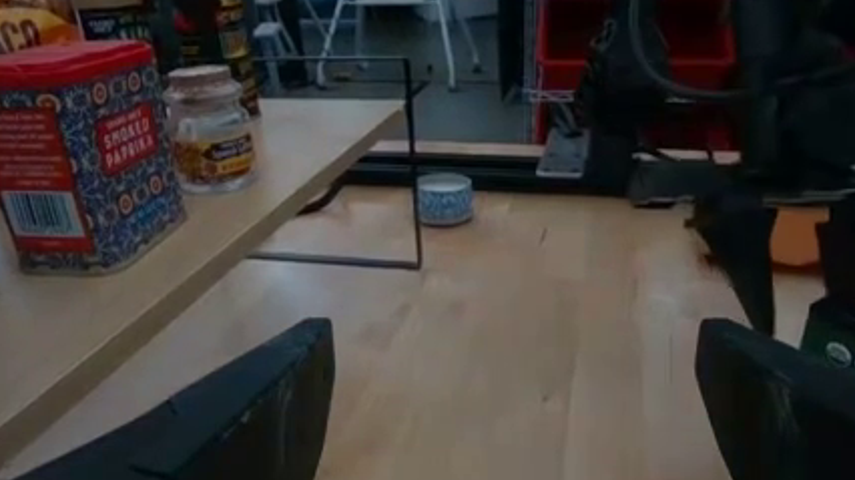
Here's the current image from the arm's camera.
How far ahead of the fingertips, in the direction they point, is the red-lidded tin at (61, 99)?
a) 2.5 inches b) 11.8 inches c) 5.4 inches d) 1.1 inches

c

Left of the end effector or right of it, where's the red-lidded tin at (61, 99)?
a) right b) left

b

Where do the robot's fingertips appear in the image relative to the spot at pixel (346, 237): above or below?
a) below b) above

a

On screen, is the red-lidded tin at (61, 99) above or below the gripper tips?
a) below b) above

b

